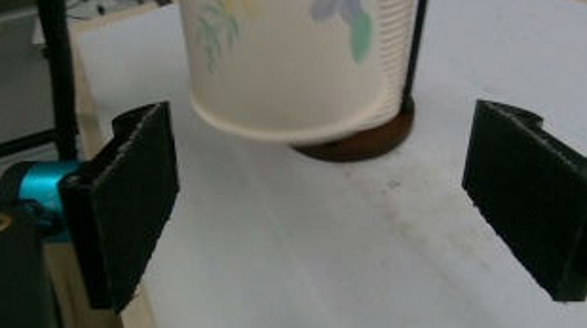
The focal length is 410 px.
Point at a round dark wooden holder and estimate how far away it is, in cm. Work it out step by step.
Position in the image: (377, 141)
Edges: (318, 158), (413, 120)
Size in the image = sqrt((413 - 318)**2 + (158 - 120)**2) = 102 px
Real size ~ 7.7 cm
Distance from the camera = focal length * real size / size in the image = 410 * 7.7 / 102 = 31.0 cm
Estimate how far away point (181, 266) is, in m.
0.238
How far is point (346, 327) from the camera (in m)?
0.203
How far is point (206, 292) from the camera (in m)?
0.224
